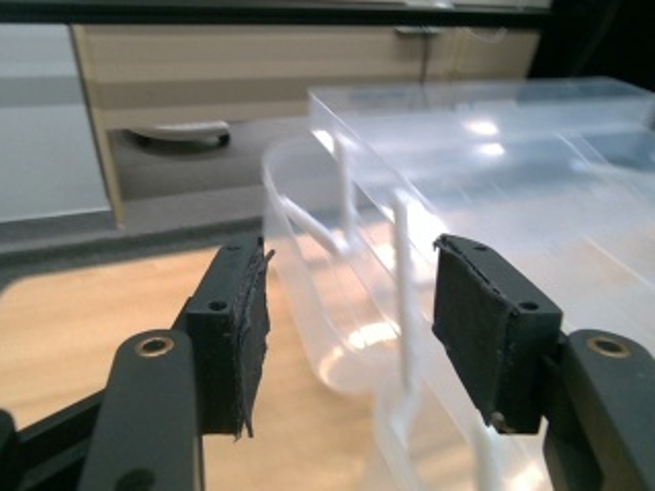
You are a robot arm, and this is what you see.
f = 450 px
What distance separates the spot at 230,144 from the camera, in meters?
about 1.900 meters
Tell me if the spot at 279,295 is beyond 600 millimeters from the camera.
no
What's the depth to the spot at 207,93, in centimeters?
about 128.0 centimeters
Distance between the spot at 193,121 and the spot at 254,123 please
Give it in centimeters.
about 79.4 centimeters
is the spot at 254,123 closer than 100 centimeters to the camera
no
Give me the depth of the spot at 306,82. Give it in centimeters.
about 137.8 centimeters
